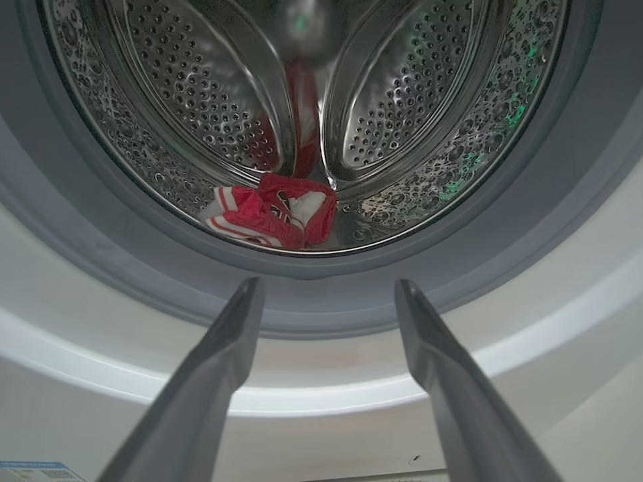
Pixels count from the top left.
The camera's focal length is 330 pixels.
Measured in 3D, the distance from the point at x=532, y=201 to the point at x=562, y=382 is 18.7 cm.
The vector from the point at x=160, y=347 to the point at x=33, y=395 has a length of 8.8 cm.
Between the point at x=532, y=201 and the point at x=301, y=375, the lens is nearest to the point at x=532, y=201.
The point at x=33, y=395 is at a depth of 21.3 cm.
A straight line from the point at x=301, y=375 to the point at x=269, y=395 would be 3.0 cm long.
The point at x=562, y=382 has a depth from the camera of 26.4 cm.
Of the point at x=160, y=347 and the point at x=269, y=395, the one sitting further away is the point at x=269, y=395.
